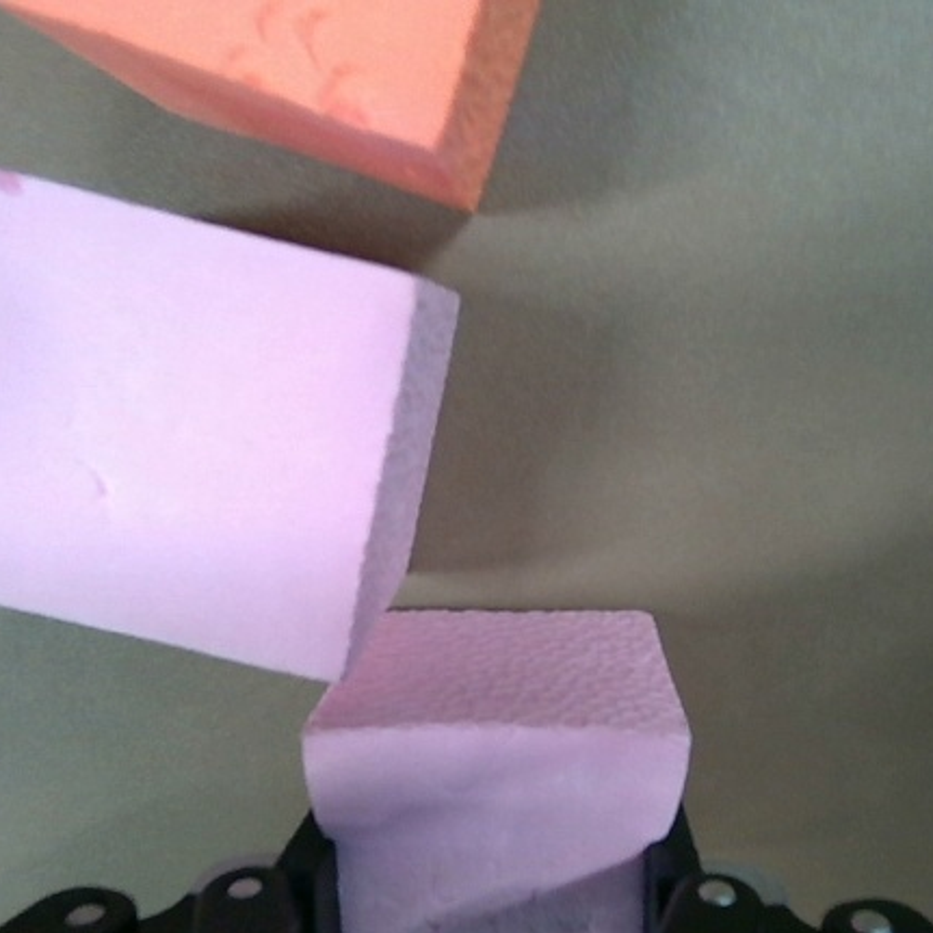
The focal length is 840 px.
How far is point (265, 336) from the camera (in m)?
0.11
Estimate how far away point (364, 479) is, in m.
0.12
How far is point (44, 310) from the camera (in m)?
0.11
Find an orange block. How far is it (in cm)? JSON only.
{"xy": [386, 87], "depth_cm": 10.6}
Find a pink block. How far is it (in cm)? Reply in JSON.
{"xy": [189, 410], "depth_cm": 11.4}
